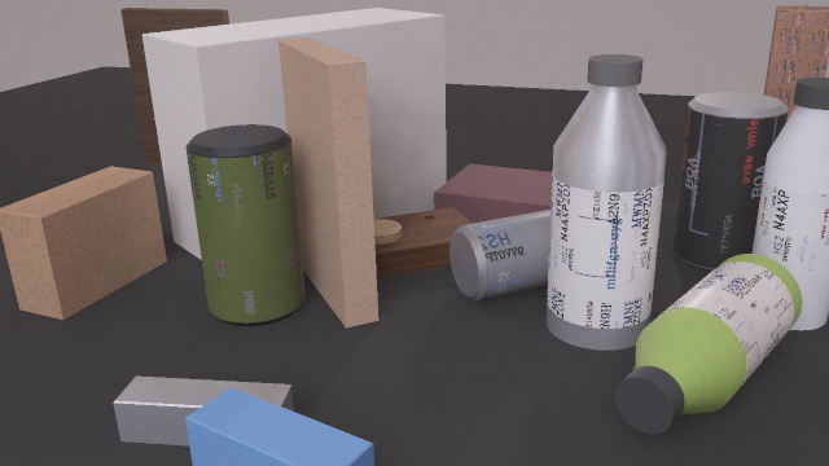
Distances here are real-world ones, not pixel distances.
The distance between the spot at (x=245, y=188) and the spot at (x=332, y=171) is 54 millimeters.
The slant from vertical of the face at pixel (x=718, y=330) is 61°.
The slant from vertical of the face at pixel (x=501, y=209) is 0°.
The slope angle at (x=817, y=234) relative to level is 90°.
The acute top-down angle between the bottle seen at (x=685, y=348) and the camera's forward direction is 42°.
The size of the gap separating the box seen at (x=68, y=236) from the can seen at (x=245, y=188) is 79 millimeters.
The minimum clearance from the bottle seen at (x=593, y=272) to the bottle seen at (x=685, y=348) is 20 millimeters.
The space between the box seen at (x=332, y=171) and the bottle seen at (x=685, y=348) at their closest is 169 millimeters.
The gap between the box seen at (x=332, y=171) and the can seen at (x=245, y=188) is 12 millimeters.
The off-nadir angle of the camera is 68°.
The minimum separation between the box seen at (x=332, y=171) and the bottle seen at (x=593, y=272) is 110 millimeters.
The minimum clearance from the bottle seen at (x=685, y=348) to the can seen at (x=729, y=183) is 75 millimeters.
